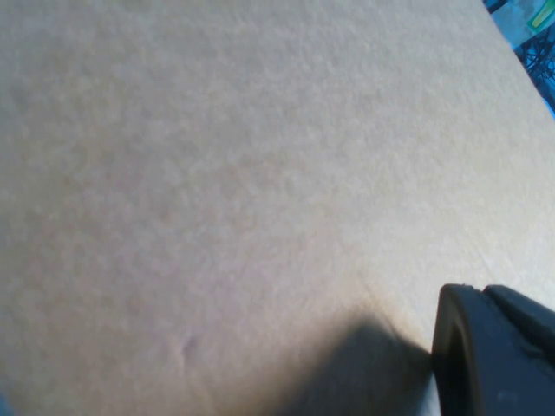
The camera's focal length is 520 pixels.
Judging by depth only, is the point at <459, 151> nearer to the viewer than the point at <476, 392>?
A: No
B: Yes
A
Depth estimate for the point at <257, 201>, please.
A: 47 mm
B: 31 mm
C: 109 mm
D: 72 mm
C
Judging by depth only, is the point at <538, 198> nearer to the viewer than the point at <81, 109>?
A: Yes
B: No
B
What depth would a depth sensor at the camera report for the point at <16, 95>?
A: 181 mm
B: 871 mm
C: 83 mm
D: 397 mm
C
